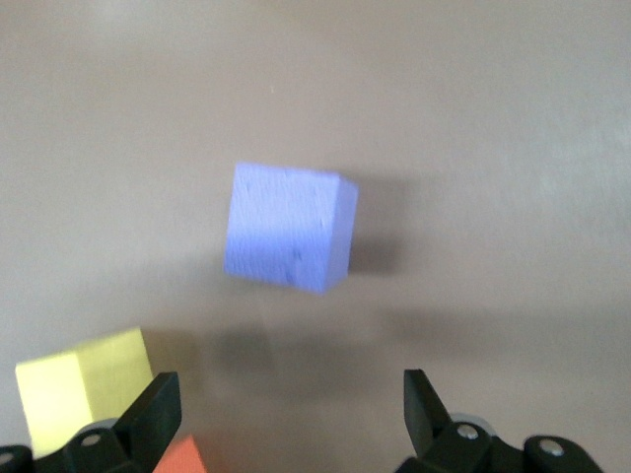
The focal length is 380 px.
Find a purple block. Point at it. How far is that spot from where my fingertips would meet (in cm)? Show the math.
Where the fingertips would meet: at (292, 376), depth ≈ 16.4 cm
Purple block: at (292, 216), depth ≈ 20.0 cm
Ahead = object depth − fingertip depth = 20.0 − 16.4 = 3.6 cm
Right of the fingertips ≈ -0.3 cm
Down from the fingertips ≈ -7.1 cm
Straight-line distance = √(ahead² + right² + down²) = √(3.6² + (-0.3)² + (-7.1)²) = 8.0 cm
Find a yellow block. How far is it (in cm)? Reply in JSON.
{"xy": [84, 384], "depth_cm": 25.0}
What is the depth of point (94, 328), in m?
0.321
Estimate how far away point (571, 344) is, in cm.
21.8
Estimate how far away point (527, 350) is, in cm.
22.5
